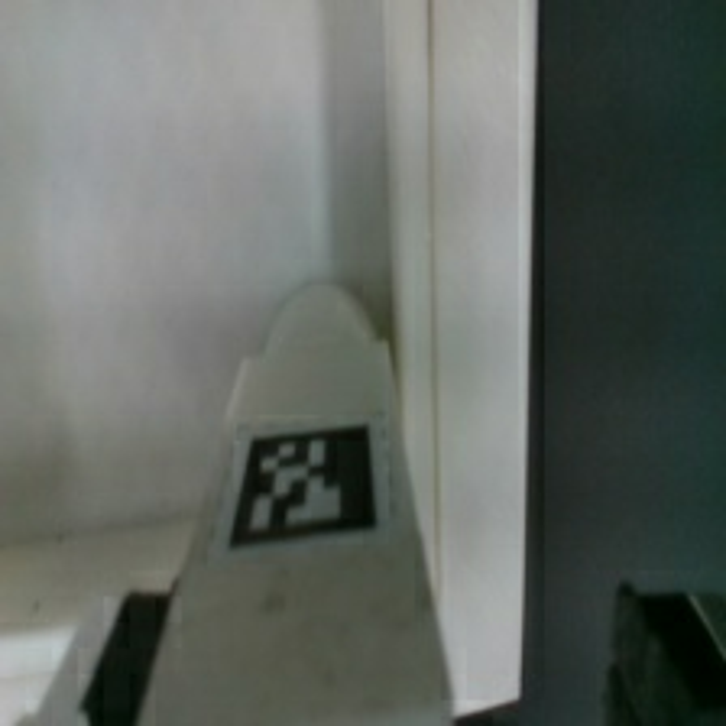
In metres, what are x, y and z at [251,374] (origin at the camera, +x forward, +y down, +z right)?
(0.090, 0.002, -0.021)

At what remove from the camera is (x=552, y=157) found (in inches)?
5.28

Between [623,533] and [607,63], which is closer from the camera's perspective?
[607,63]

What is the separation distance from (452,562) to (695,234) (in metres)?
0.085

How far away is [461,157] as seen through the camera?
10.5cm

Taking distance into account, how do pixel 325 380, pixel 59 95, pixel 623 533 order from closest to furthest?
pixel 325 380 < pixel 59 95 < pixel 623 533

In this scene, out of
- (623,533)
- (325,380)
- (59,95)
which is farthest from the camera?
(623,533)

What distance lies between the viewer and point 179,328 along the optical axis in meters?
0.135

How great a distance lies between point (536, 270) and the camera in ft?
0.458

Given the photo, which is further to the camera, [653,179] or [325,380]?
[653,179]

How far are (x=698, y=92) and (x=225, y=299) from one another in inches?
4.99

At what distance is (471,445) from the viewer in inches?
4.63

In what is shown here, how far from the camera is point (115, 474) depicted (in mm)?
140

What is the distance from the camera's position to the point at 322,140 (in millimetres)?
128

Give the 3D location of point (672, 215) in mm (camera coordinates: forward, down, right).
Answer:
(139, -22, 82)

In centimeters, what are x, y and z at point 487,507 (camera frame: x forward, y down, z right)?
(12.1, 2.0, 2.8)

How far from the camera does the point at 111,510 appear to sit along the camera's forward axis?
5.56 inches

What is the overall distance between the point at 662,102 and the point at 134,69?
132 mm

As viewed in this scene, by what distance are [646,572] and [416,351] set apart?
3.87 inches

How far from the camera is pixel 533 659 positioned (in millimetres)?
164

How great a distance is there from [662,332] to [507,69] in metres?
0.076

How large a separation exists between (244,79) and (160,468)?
0.208 feet

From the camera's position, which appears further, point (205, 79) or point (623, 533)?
point (623, 533)
